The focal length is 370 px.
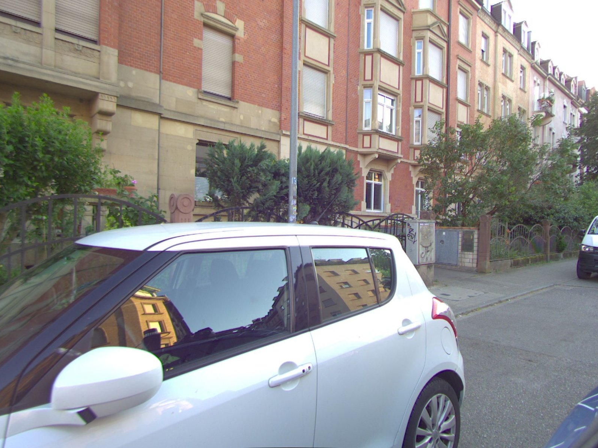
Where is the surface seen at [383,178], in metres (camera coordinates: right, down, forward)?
(4.17, -2.17, 18.44)

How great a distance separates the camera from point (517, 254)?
43.7 feet

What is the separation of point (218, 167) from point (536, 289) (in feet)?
25.7

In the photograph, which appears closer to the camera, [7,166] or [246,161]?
[7,166]

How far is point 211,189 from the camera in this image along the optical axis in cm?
629

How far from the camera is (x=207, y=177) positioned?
5.88 m

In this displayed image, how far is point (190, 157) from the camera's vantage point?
11.3 meters

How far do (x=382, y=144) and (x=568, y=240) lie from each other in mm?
9648

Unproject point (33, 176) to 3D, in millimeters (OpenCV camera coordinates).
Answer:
(-2898, -500, 3993)

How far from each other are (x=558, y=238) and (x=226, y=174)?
17032mm

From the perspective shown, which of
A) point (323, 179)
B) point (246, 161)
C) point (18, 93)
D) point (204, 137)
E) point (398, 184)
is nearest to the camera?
point (18, 93)

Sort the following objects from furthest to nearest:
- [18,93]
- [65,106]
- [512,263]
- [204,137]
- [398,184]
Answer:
[398,184], [512,263], [204,137], [65,106], [18,93]

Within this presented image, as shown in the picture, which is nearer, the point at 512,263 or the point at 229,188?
the point at 229,188

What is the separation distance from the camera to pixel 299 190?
6.49m

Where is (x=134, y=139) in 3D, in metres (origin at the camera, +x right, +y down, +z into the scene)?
(-4.48, -2.21, 9.97)

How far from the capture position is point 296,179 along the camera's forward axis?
21.1 ft

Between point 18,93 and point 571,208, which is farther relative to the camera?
point 571,208

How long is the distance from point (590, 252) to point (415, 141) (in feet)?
34.2

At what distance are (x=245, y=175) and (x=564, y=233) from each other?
17.4m

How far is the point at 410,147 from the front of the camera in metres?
19.6

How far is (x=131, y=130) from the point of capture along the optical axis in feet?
32.5

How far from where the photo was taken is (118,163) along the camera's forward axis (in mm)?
9597

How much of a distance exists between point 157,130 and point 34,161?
691 cm
